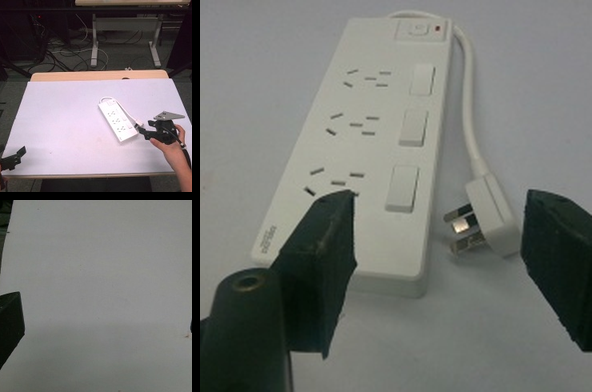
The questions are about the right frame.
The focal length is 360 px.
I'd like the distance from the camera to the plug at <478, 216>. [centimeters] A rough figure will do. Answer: The plug at <478, 216> sits about 17 centimeters away.
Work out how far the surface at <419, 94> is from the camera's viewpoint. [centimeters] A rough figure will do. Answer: The camera is 23 centimeters from the surface at <419, 94>.
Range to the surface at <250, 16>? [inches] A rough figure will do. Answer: Approximately 14 inches.
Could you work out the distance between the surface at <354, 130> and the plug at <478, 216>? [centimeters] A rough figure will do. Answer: Around 9 centimeters, point to point.
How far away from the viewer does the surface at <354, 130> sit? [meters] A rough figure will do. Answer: Maybe 0.22 meters.
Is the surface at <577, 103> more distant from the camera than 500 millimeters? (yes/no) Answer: no
